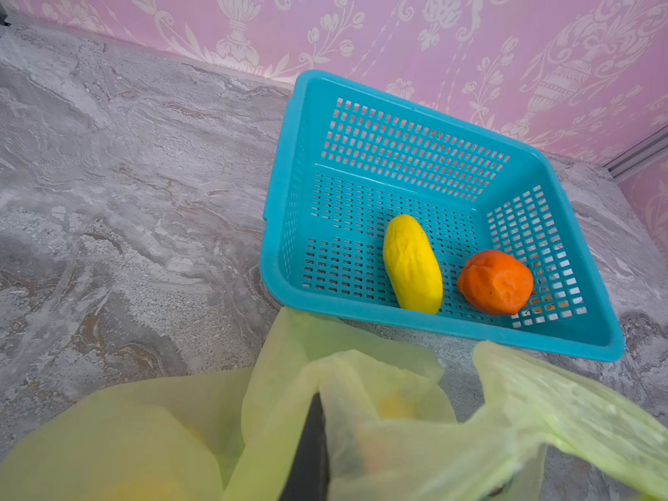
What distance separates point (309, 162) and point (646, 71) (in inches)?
24.32

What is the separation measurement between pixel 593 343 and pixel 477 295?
0.11 m

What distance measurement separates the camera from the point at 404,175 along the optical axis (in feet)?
1.35

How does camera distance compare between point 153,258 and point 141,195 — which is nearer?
point 153,258

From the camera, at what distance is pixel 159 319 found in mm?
258

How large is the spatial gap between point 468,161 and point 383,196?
4.80 inches

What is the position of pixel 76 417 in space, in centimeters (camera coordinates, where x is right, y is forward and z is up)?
(-19.3, 20.8, -11.7)

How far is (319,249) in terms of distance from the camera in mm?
336

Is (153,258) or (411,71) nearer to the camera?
(153,258)

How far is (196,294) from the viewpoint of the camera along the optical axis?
0.28 metres

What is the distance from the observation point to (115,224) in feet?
0.92

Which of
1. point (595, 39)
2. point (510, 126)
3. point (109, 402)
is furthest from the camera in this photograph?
point (510, 126)

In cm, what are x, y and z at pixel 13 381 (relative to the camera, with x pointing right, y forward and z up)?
(-24.3, 21.0, -9.3)

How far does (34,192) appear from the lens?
0.886 ft

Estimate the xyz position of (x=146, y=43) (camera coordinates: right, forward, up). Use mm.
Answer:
(-286, 417, 295)

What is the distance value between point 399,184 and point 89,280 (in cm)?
38.1

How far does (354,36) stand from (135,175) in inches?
14.16

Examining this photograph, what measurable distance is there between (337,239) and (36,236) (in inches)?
11.72

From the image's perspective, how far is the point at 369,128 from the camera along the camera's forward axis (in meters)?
0.36

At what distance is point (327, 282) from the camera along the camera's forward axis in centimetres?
32.2

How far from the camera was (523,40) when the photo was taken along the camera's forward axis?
442 mm

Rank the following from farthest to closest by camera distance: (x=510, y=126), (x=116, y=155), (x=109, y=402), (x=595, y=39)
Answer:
(x=510, y=126) → (x=595, y=39) → (x=116, y=155) → (x=109, y=402)

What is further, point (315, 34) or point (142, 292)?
point (315, 34)
